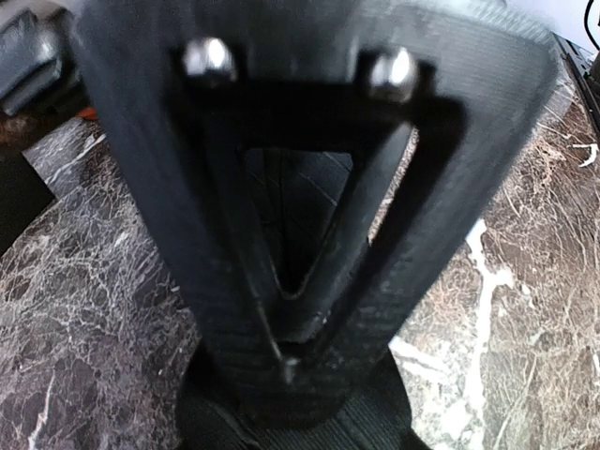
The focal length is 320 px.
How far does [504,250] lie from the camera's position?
0.129m

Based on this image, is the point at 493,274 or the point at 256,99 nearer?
the point at 256,99

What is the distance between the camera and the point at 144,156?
0.127 ft

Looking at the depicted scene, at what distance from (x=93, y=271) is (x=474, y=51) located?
15.3 centimetres

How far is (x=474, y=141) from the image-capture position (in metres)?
0.037

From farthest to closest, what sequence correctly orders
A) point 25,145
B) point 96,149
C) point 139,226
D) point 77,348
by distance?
point 96,149
point 139,226
point 77,348
point 25,145

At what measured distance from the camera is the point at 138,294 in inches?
4.75

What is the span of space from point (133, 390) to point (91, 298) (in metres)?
0.046

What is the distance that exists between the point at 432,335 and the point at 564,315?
2.89 inches

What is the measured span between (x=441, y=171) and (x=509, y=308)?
0.367ft

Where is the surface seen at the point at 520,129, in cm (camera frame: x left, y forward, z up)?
(-3.2, 3.6, 1.4)

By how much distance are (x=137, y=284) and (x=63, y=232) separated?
6.0 centimetres

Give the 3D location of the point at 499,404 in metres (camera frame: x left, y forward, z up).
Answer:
(-0.079, 0.092, -0.068)

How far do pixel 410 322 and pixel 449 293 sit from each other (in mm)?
22

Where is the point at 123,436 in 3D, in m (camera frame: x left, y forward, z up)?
(0.061, 0.089, -0.077)

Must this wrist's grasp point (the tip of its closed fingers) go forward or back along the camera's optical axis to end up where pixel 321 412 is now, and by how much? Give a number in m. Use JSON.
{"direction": "back", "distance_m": 0.032}

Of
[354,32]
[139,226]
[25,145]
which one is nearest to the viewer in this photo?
[354,32]

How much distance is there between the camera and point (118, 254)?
131 mm

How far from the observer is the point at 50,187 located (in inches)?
6.15

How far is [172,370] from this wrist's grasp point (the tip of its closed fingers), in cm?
4.8

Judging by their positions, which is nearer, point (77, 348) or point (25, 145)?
point (25, 145)

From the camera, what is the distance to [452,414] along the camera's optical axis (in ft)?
0.302

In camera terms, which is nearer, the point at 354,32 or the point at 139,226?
the point at 354,32

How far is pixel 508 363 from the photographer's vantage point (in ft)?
0.329

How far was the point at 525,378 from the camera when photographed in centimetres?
9.6

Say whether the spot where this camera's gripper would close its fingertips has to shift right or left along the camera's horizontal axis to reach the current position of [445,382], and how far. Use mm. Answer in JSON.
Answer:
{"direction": "right", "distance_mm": 54}

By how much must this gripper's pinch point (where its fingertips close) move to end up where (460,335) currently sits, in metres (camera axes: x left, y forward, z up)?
(-0.063, 0.016, 0.012)
